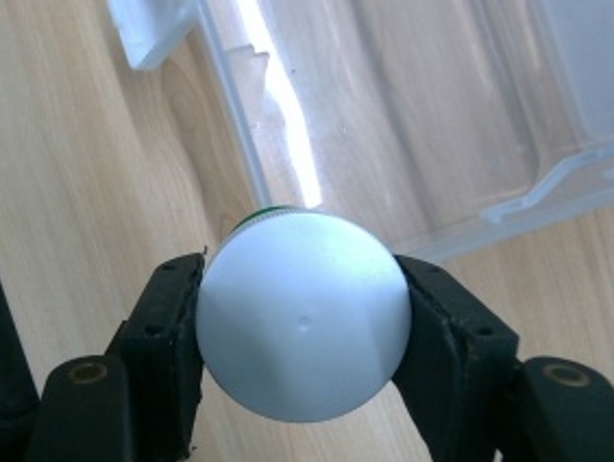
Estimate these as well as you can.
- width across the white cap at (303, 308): 4 cm
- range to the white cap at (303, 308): 8 cm
